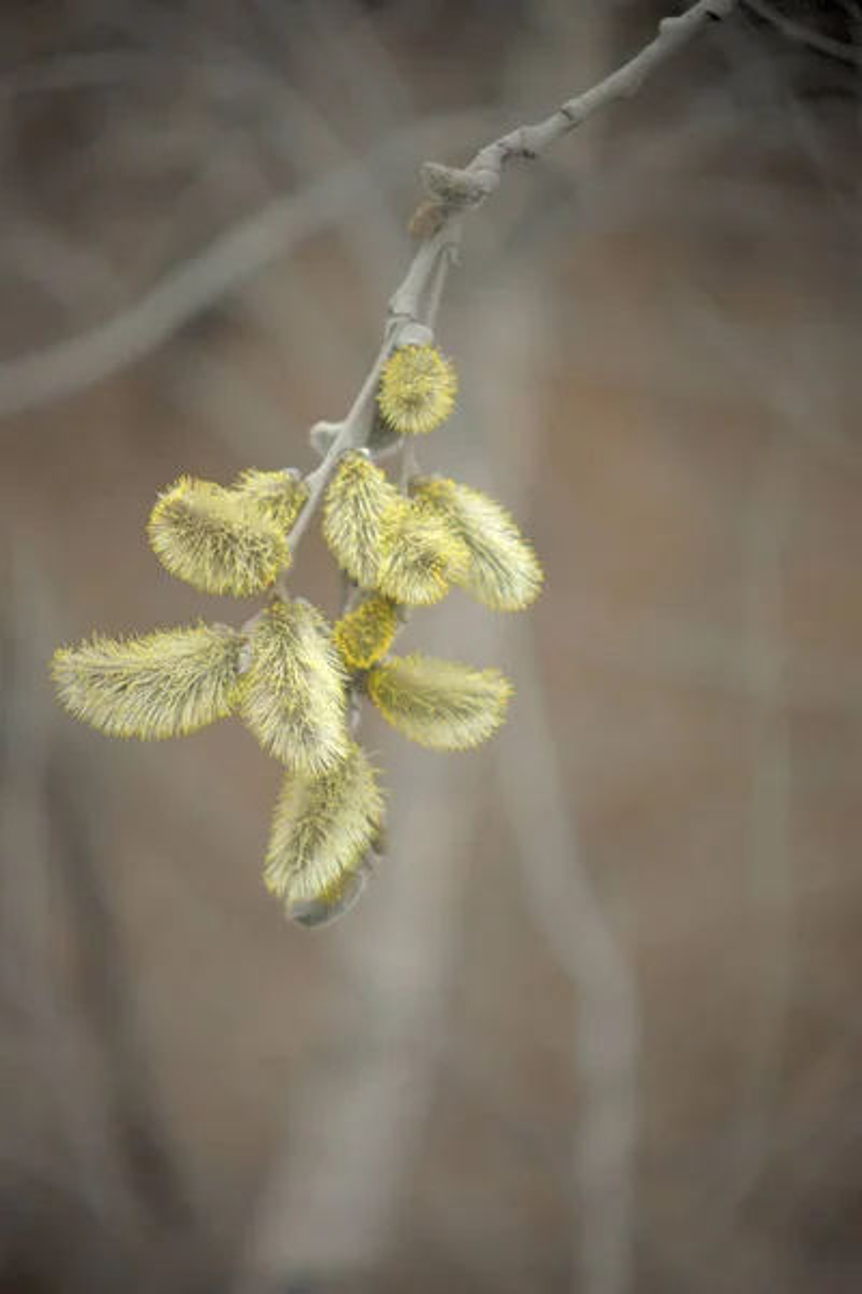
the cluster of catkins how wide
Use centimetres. 9.8
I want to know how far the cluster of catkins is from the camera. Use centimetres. 30.8
